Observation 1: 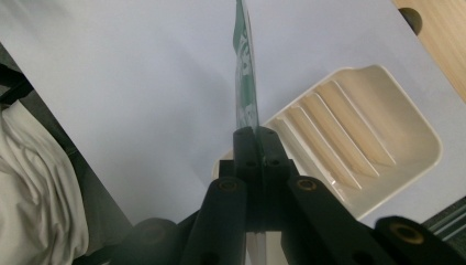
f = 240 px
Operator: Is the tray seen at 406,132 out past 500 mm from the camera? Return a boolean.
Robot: False
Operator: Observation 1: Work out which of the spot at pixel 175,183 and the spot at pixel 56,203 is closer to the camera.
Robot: The spot at pixel 175,183.
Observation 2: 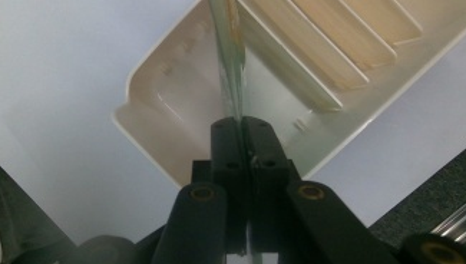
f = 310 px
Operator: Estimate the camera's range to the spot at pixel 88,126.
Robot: Approximately 301 mm.
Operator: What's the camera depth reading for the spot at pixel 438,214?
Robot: Approximately 1081 mm.
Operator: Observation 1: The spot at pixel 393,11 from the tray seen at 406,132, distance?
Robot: Approximately 177 mm.
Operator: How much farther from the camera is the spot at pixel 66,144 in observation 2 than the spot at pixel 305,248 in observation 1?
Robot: 243 mm.
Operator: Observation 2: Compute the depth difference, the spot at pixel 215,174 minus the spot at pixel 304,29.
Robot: Approximately -169 mm.
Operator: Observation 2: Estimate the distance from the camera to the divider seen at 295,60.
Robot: Approximately 263 mm.
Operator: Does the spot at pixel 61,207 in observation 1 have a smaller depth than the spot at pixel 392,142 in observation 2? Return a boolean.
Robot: False
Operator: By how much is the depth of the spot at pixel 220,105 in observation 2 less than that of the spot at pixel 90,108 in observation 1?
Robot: 72 mm.
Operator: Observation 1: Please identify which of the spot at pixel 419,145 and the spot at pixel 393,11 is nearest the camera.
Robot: The spot at pixel 419,145.
